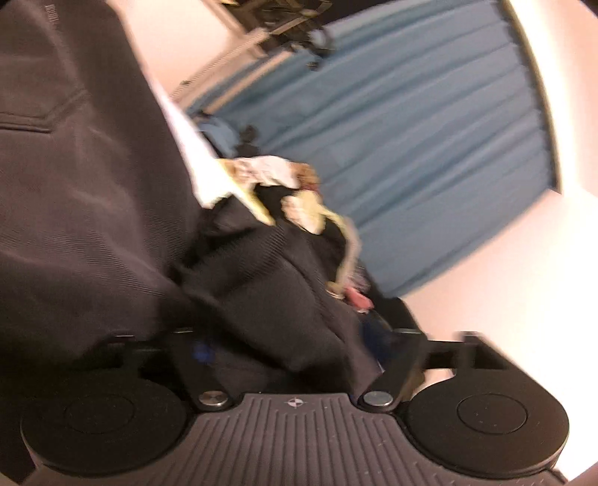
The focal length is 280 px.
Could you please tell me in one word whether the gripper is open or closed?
Open

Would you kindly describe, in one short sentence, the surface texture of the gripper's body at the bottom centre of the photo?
It is covered in parallel raised ridges.

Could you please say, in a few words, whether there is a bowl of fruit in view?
No, there isn't one.

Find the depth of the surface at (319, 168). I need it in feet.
It's about 4.7 ft away.

